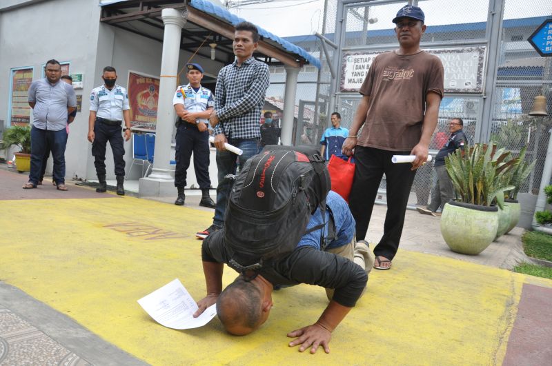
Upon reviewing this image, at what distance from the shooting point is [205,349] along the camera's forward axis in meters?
1.74

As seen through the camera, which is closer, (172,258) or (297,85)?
(172,258)

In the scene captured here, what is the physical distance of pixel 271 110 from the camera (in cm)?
1255

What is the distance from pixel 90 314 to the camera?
1.96 meters

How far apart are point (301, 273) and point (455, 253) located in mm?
3022

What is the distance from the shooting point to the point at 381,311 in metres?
2.38

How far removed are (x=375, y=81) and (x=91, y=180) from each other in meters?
6.06

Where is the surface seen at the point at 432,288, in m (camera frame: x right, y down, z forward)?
(1.05, 0.71, 2.92)

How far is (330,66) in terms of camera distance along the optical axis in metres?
8.62

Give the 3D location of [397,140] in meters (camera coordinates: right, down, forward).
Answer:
(0.86, -0.30, 3.09)

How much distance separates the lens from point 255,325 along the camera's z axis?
1812 millimetres

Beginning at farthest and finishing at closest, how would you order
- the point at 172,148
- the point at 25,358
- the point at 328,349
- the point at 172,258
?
the point at 172,148, the point at 172,258, the point at 328,349, the point at 25,358

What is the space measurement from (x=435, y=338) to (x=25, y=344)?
174 cm

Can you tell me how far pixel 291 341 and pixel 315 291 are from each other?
0.81 m

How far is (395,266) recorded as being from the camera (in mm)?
3449

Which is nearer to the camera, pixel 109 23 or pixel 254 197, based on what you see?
pixel 254 197

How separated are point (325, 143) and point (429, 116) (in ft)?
17.2

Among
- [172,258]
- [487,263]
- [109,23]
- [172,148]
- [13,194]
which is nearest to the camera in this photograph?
[172,258]

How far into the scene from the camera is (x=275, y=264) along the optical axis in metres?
1.73

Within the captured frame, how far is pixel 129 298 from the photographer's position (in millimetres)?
2219

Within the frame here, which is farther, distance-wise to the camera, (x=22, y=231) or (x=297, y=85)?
(x=297, y=85)

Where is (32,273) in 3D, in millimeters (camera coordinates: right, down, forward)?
(-1370, 508, 2441)

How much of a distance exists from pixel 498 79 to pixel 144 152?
662 cm
